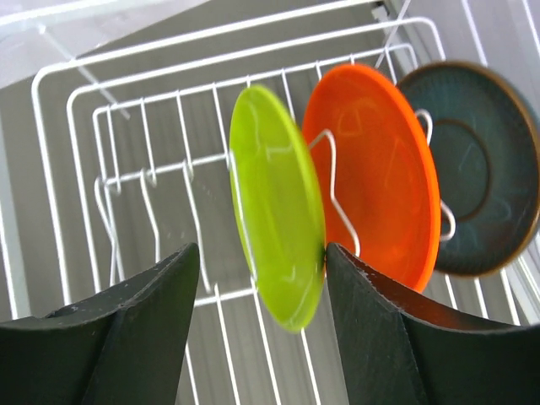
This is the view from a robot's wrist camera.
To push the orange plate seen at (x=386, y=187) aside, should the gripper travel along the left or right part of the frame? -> Right.
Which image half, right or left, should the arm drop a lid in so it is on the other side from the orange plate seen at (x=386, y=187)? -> Left.
